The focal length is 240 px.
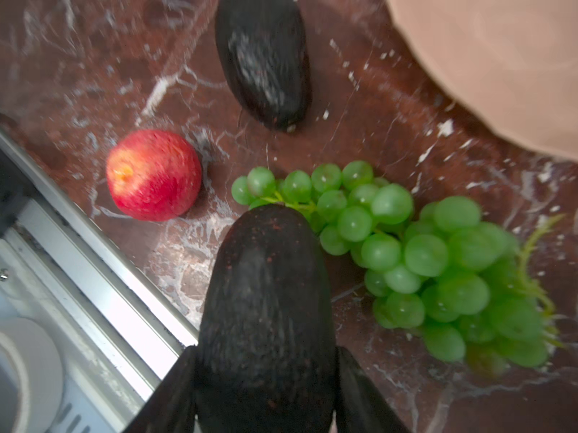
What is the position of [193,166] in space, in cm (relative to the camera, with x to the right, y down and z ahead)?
(-6.4, -3.1, 15.5)

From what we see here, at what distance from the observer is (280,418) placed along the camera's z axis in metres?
0.075

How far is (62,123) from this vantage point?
198 mm

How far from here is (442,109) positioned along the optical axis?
0.613 feet

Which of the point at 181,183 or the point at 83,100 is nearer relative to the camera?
the point at 181,183

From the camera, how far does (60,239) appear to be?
186 millimetres

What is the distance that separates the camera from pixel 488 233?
125 mm

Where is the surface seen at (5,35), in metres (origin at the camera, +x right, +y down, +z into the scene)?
(-0.278, -0.167, 0.210)

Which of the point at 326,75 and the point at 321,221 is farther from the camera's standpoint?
the point at 326,75

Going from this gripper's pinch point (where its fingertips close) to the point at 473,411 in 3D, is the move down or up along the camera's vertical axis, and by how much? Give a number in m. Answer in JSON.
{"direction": "down", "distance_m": 0.063}

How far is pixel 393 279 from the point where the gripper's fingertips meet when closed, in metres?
0.075

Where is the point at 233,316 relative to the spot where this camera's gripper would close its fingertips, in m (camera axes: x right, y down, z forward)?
(-0.008, -0.018, -0.009)

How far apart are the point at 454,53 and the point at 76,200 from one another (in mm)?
298

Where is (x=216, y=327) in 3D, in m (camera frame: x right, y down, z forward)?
(-0.027, 0.038, 0.086)

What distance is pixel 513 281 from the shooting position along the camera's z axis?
13.2cm

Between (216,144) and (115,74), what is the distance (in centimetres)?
11.6

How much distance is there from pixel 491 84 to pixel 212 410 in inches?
8.44

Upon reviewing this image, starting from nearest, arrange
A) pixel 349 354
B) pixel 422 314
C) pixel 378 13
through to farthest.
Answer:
1. pixel 349 354
2. pixel 422 314
3. pixel 378 13

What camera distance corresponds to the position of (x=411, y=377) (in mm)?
168

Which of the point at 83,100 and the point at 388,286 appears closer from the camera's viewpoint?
the point at 388,286

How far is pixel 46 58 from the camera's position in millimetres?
205

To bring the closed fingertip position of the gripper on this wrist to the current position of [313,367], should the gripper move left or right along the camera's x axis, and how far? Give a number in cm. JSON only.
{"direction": "right", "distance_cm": 1.9}

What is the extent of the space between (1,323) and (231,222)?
190 mm

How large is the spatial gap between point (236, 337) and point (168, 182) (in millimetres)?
100

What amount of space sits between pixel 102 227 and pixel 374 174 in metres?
0.219

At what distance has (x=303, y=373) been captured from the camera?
0.261ft

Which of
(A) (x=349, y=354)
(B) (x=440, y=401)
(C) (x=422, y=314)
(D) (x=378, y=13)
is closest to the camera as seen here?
(A) (x=349, y=354)
